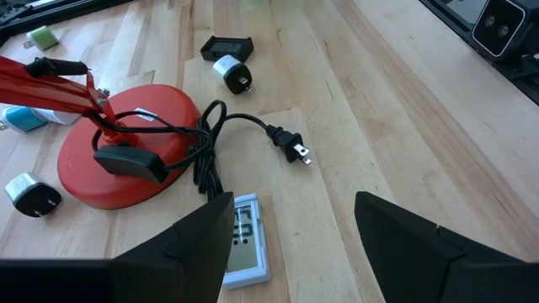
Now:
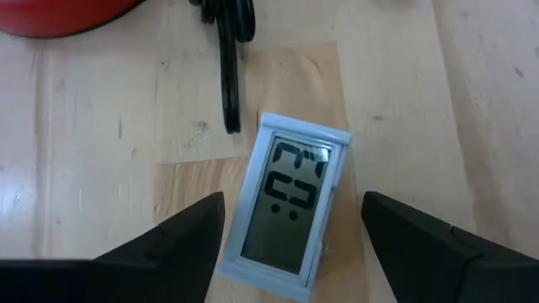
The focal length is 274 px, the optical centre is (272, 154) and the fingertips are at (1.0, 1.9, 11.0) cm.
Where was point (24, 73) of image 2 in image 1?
[102, 228]
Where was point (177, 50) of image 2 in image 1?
[187, 208]
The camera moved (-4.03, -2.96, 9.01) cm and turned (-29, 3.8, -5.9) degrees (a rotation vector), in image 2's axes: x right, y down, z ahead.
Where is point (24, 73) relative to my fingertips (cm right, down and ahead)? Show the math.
Same point in image 1: (102, 228)
Lens distortion: small
Without the rotation = (102, 228) rotated by (29, -3.8, 5.9) degrees = (74, 66)
Parallax in x = 74 - 24 = 50 px
Pixels from centre = 74 - 272 = -198 px
Depth = (focal length * move right - pixels from centre * move ahead) / parallax = (274 * (-4.03) - (-198) * 9.01) / 50 = (-1104.22 - (-1783.98)) / 50 = 679.76 / 50 = 13.6 cm
Right of the camera ~ -12.5 cm
Down from the camera ~ -4.1 cm
From the fingertips = (right, down, depth) - fingertips = (-12.5, -4.1, 13.6) - (1.0, 1.9, 11.0) = (-13.5, -6.0, 2.6) cm
Between the fingers? no
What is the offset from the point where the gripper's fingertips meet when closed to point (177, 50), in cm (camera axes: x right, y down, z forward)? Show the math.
Same point in image 1: (187, 208)
Lens distortion: small, but there's too little parallax to triangulate reliably
Depth ~ 12.6 cm
Right of the camera = (x - centre x) * depth / focal length = (177 - 272) * 12.6 / 274 = -4.4 cm
Down from the camera = (y - centre y) * depth / focal length = (50 - 154) * 12.6 / 274 = -4.8 cm
From the fingertips = (right, down, depth) - fingertips = (-4.4, -4.8, 12.6) - (1.0, 1.9, 11.0) = (-5.4, -6.7, 1.6) cm
Between the fingers? no
